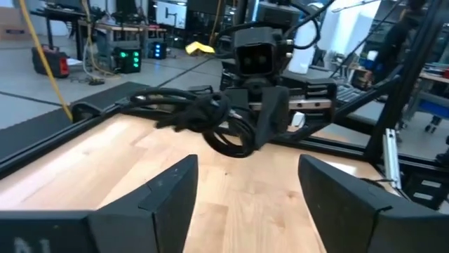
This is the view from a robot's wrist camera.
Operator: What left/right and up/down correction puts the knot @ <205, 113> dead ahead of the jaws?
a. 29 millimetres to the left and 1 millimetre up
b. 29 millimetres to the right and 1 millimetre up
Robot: a
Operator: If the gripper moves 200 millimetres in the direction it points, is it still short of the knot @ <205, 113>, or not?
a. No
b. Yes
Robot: a
